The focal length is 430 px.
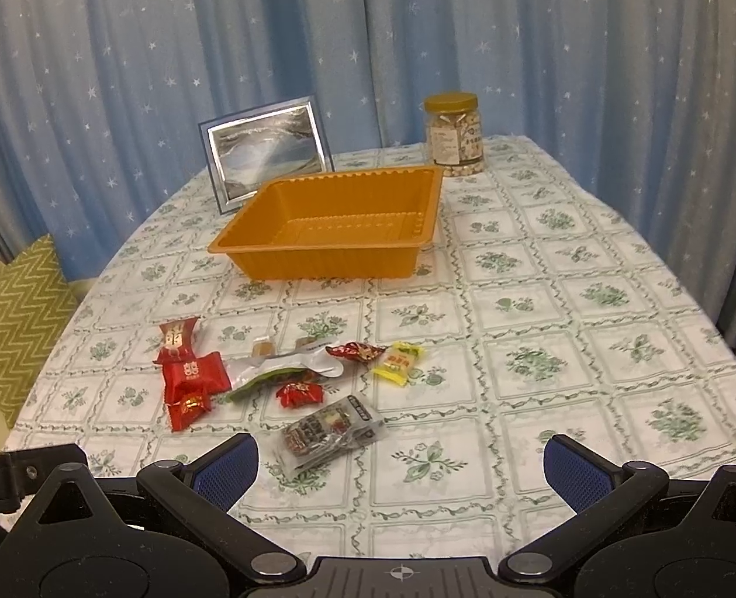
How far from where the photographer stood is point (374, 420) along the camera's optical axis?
1.040ft

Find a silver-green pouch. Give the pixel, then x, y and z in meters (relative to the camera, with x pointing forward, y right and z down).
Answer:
(280, 370), at (0.376, -0.077, 0.062)

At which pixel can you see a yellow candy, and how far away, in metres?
(397, 360), 0.378 metres

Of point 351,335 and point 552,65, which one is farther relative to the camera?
point 552,65

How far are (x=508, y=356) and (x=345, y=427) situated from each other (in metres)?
0.160

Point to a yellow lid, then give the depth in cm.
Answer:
[451, 103], 66.9 cm

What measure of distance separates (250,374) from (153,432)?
0.371 ft

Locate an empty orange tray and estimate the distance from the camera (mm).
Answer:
(332, 228), 627 mm

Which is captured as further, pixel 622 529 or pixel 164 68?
pixel 164 68

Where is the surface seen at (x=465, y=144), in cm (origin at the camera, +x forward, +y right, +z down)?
(70.0, 16.0, -26.5)

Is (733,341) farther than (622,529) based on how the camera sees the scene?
Yes

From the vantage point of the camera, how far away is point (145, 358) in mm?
460

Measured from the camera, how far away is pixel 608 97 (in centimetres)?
89.0

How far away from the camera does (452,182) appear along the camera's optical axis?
0.712m

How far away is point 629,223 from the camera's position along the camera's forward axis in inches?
39.03

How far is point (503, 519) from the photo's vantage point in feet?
0.819

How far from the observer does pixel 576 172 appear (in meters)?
1.034

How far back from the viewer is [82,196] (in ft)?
3.595

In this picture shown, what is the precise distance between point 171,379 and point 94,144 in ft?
3.018

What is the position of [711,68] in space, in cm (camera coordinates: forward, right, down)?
(80.4, 92.7, -67.4)

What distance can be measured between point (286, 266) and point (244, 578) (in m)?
0.477
